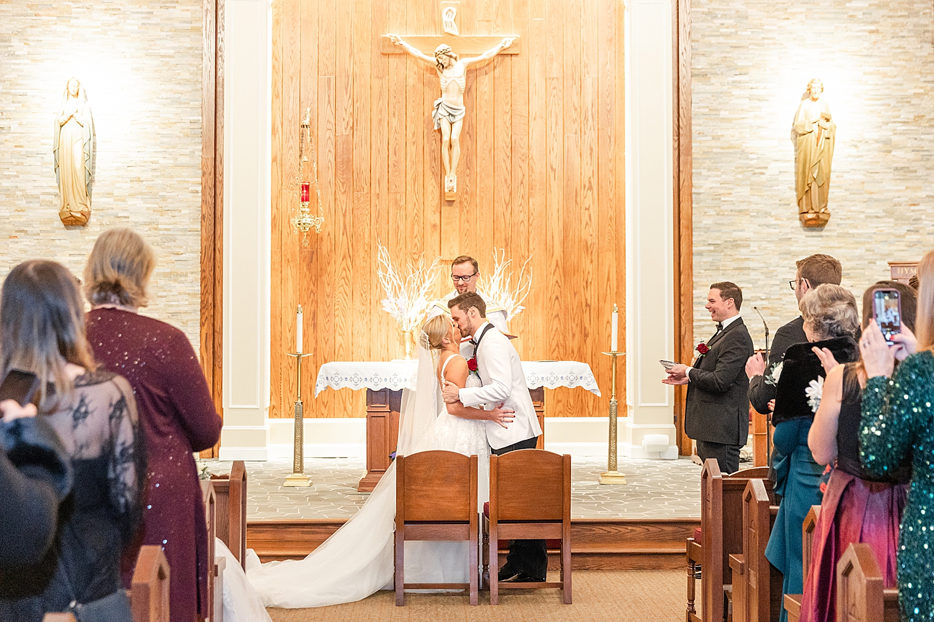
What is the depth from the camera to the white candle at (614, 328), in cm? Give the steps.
Edge pixels: (614, 303), (614, 352)
True span across the line of sight ≈ 38.5 cm
Span in pixels = 352 − 303 = 49 px
Focal length ≈ 880 px
Depth = focal length × true span / span in pixels = 880 × 38.5 / 49 = 691.4 cm
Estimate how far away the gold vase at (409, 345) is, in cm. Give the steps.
Edge pixels: (408, 330), (410, 359)
True span across the line of sight ≈ 25.5 cm
Span in pixels = √((410 − 408)² + (359 − 330)²) = 29 px
Depth = focal length × true span / span in pixels = 880 × 25.5 / 29 = 773.8 cm
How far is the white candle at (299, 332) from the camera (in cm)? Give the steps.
Edge pixels: (299, 305), (299, 353)
True span across the line of sight ≈ 36.5 cm
Span in pixels = 353 − 305 = 48 px
Depth = focal length × true span / span in pixels = 880 × 36.5 / 48 = 669.2 cm
